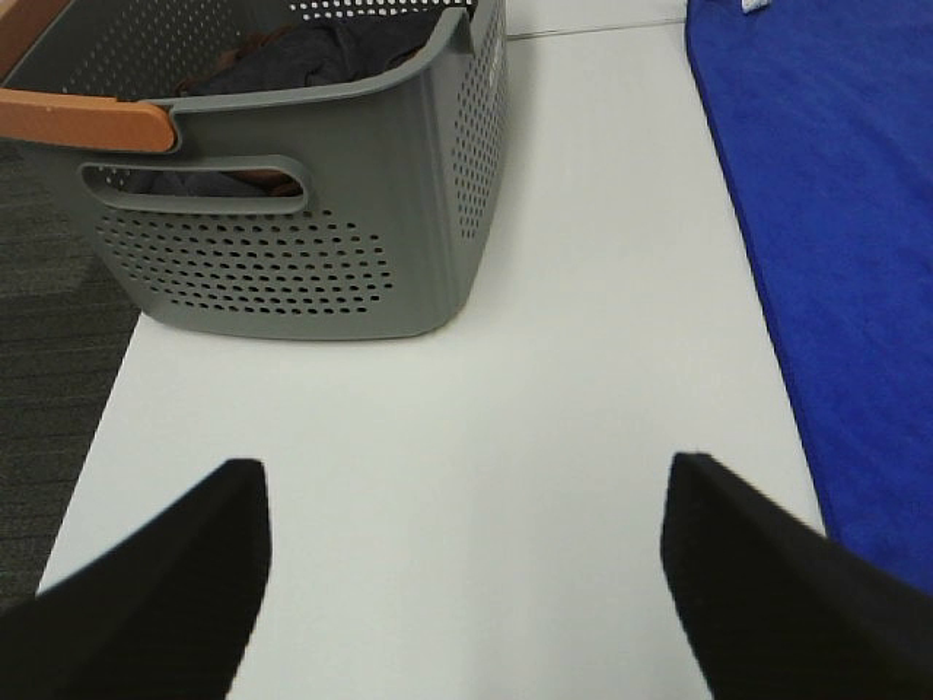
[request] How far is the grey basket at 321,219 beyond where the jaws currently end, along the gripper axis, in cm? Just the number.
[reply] 26.8
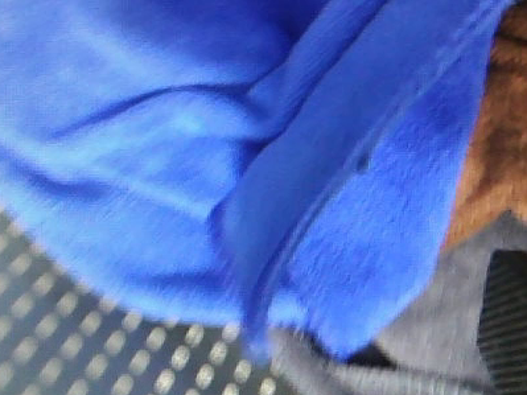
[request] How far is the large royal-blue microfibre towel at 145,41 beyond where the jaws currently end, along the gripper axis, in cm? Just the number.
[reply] 7.2
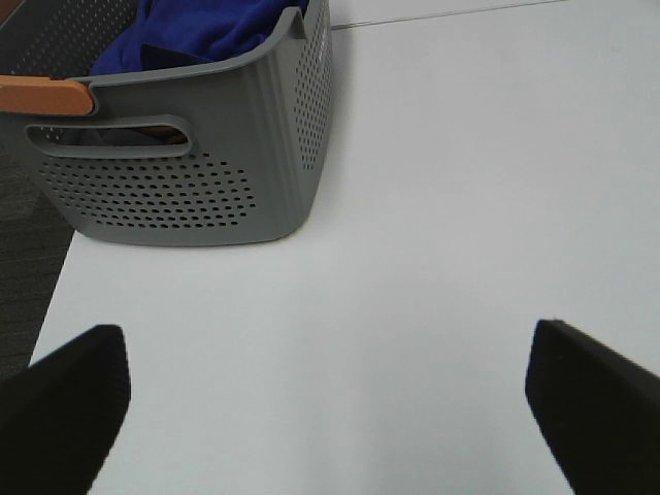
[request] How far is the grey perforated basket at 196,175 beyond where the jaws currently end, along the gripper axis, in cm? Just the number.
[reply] 27.4
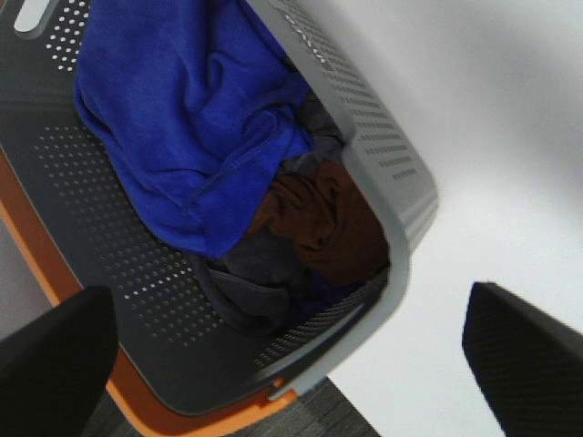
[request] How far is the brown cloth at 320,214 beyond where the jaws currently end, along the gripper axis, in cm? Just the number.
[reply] 26.7
